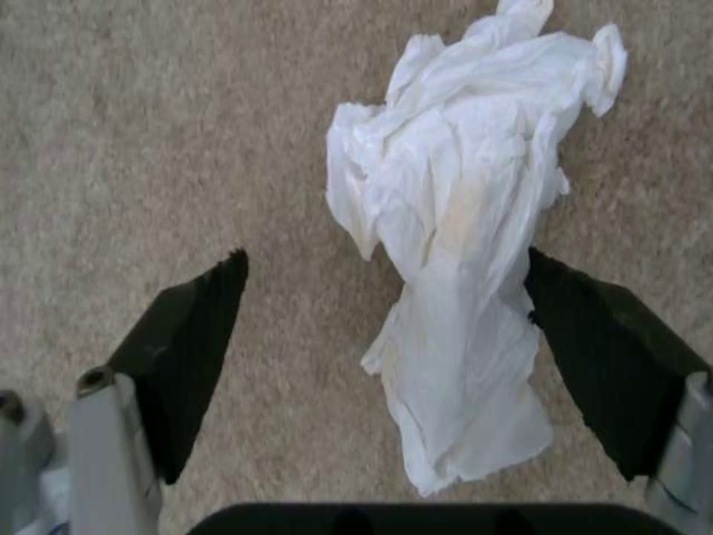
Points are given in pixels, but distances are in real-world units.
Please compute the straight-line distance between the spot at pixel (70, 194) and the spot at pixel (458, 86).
0.166 m
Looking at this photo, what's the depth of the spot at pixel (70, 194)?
0.158 m
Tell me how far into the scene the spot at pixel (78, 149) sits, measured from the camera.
0.155 m
